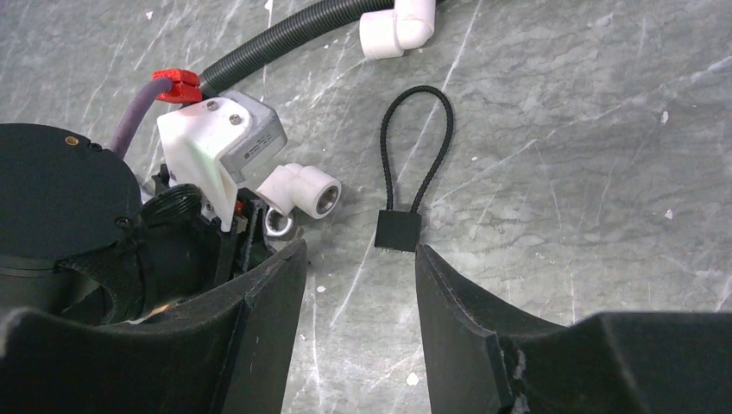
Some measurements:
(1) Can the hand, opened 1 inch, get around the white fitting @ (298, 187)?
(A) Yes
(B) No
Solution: B
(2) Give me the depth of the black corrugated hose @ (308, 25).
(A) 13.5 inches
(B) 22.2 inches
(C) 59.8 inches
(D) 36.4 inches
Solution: A
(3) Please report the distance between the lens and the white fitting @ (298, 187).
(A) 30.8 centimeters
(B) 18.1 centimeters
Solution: A
